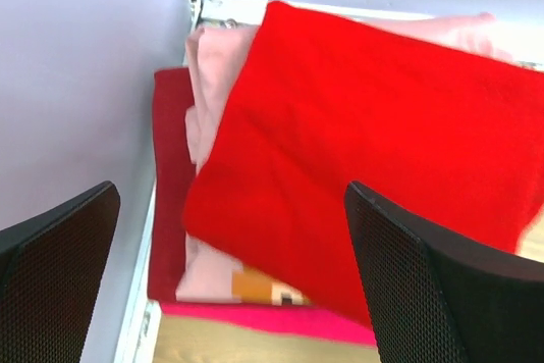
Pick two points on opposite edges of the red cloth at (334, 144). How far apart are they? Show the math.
Physical size ≈ 19.4 cm
Edges: (228, 100), (525, 226)
Size in pixels = sqrt((525 - 228)^2 + (226 - 100)^2) = 323 px
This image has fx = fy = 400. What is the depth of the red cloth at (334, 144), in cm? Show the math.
Distance from the camera = focal length * physical size / size in pixels = 400 * 19.4 / 323 = 24.0 cm
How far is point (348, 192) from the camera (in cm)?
14.8
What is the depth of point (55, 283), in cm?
10.1
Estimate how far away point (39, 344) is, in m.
0.093
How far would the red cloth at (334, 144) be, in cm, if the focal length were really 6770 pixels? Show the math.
Distance from the camera = focal length * physical size / size in pixels = 6770 * 19.4 / 323 = 406.6 cm
